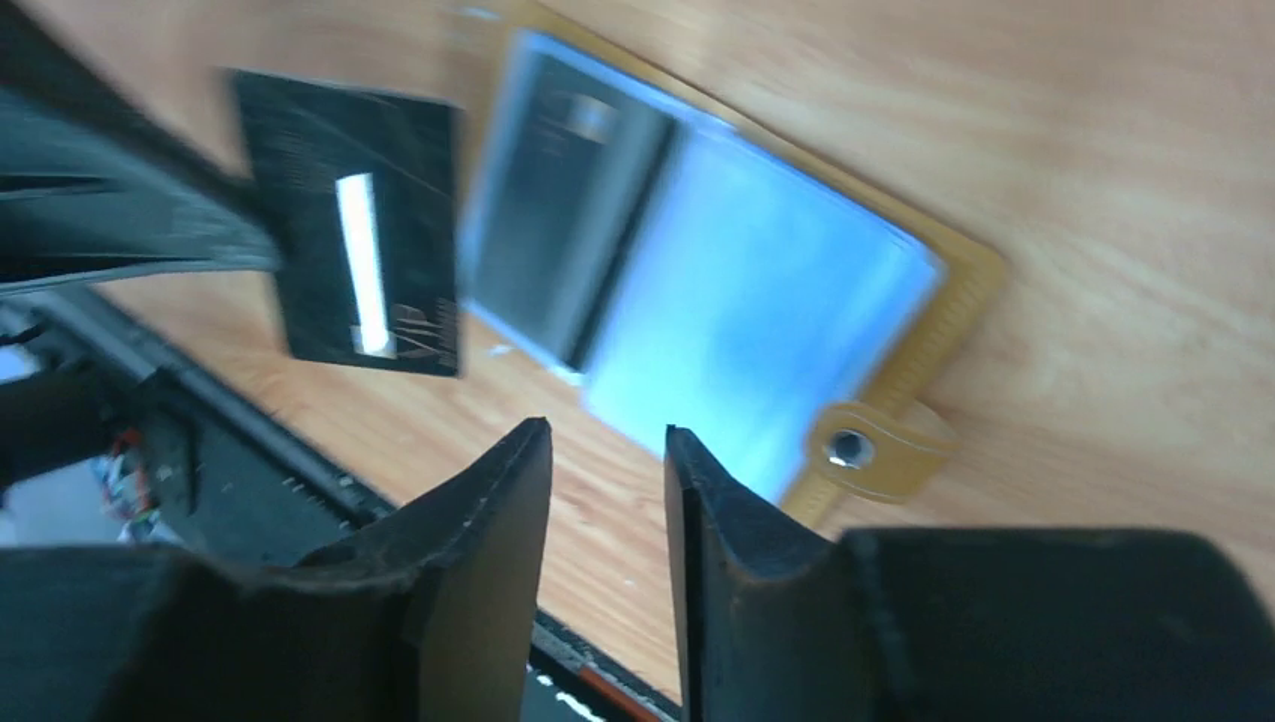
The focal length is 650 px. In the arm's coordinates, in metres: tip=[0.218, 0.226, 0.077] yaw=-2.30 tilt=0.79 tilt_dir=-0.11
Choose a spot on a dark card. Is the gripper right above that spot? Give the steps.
Dark card: at (352, 154)
Going straight down, the gripper lands at: (691, 384)
Offset right in the image ≈ -0.064 m
Offset up in the image ≈ 0.064 m
Image right, in the arm's axes = (cos(yaw), sin(yaw)) = (cos(-2.30), sin(-2.30)) = (-0.666, -0.746)
Image up, in the arm's axes = (-sin(yaw), cos(yaw)) = (0.746, -0.666)
Move = offset right × image right + offset up × image up = -0.064 × (-0.666, -0.746) + 0.064 × (0.746, -0.666) = (0.090, 0.005) m
Goal = tip + move = (0.218, 0.226) + (0.090, 0.005) = (0.308, 0.231) m
Length of the move = √(0.090² + 0.005²) = 0.090 m
Lined up (within 0.02 m)? 0.090 ≥ 0.02, so no
